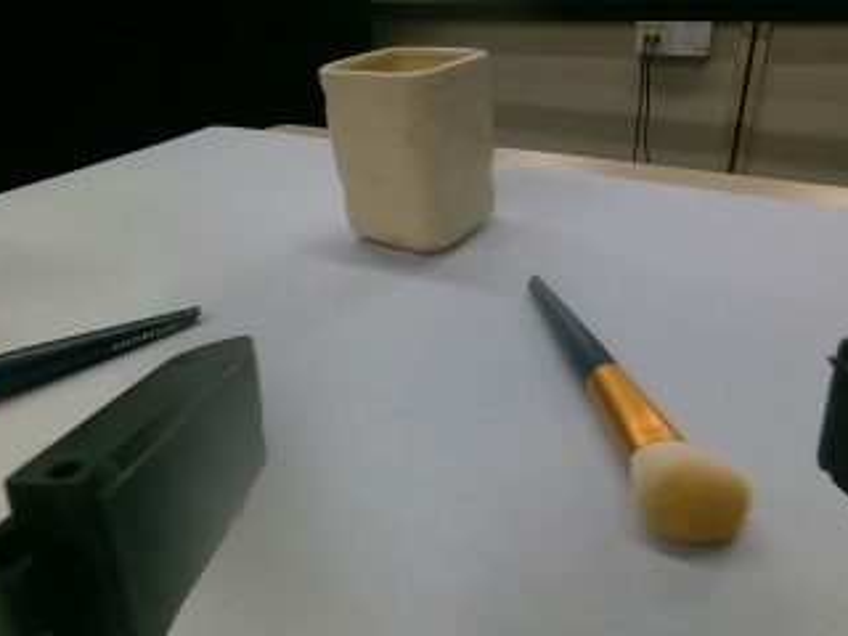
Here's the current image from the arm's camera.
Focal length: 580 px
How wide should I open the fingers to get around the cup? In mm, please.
95 mm
